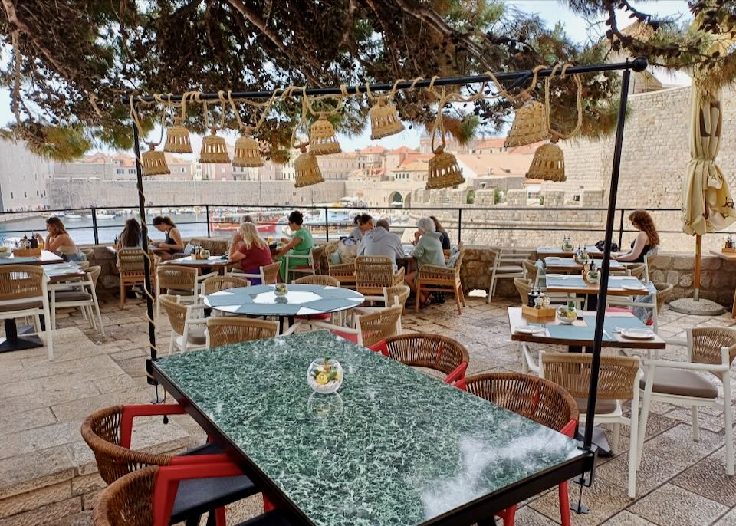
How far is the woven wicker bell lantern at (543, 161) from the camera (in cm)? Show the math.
Edge pixels: (525, 175), (565, 174)
True span ≈ 14.6 cm
Span in the image = sqrt((565 - 525)^2 + (175 - 174)^2) = 40 px
Focal length ≈ 520 px
Depth = focal length * true span / span in the image = 520 * 14.6 / 40 = 189.8 cm
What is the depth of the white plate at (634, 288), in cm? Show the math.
Edge pixels: (622, 286), (645, 287)
True span ≈ 17.4 cm
Span in the image = sqrt((645 - 622)^2 + (287 - 286)^2) = 23 px
Depth = focal length * true span / span in the image = 520 * 17.4 / 23 = 393.4 cm
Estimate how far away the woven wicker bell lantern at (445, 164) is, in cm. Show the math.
Edge pixels: (443, 144), (443, 188)
True span ≈ 17.9 cm
Span in the image = 188 - 144 = 44 px
Depth = focal length * true span / span in the image = 520 * 17.9 / 44 = 211.5 cm
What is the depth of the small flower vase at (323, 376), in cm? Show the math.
Edge pixels: (306, 376), (343, 376)
True span ≈ 12.1 cm
Span in the image = 343 - 306 = 37 px
Depth = focal length * true span / span in the image = 520 * 12.1 / 37 = 170.1 cm
